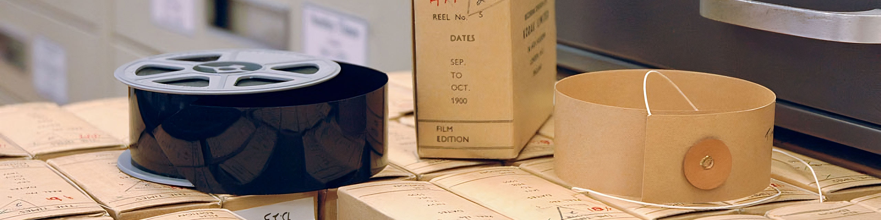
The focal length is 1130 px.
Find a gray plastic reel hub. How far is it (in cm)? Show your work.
Location: (226, 72)
Endpoints: (114, 74), (339, 68)
Size in the image = √((339 - 114)² + (74 - 68)²) = 225 px
Actual size ≈ 9.2 cm
Distance from the camera = focal length × actual size / size in the image = 1130 × 9.2 / 225 = 46.2 cm
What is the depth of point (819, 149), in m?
0.474
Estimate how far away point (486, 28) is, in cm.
45.1
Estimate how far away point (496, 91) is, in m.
0.459
